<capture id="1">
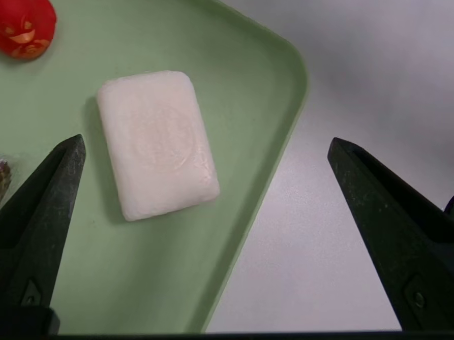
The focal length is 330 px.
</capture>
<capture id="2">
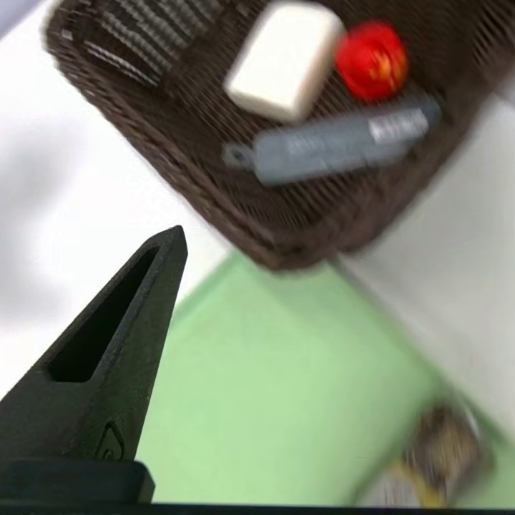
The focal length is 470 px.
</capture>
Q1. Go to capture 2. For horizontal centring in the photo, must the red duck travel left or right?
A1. left

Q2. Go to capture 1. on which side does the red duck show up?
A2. left

